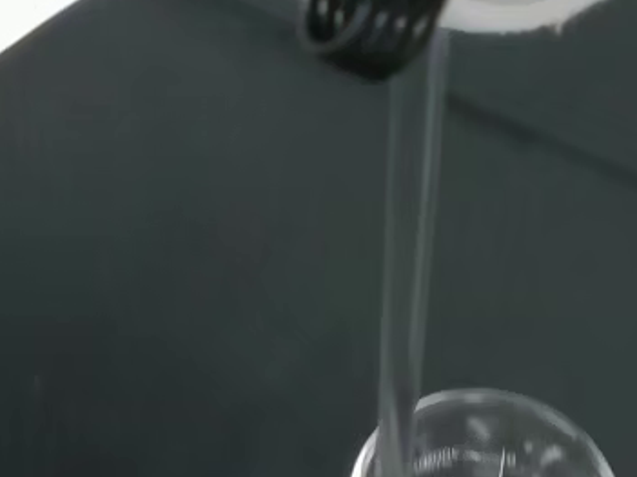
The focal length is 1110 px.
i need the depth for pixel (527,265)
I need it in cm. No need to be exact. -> 45cm
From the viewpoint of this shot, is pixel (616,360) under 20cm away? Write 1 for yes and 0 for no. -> 0
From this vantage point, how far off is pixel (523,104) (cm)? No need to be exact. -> 52cm
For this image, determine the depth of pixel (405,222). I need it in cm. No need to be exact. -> 47cm
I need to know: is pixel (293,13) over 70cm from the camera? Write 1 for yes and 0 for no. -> 0
